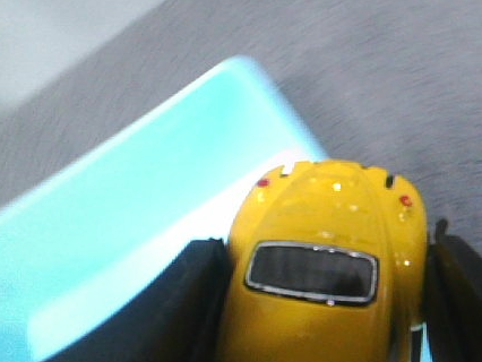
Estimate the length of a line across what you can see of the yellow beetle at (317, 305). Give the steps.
Actual size ~ 4.0 cm
Edge pixels: (228, 295), (421, 318)
Size in the image = sqrt((421 - 228)**2 + (318 - 295)**2) = 194 px
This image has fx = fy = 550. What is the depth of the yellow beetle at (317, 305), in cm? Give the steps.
Distance from the camera = focal length * actual size / size in the image = 550 * 4.0 / 194 = 11.3 cm
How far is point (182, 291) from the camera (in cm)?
9.3
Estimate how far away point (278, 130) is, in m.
0.36
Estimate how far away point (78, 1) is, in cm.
42.5
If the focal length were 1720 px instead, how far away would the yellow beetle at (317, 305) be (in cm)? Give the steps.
Distance from the camera = focal length * actual size / size in the image = 1720 * 4.0 / 194 = 35.5 cm
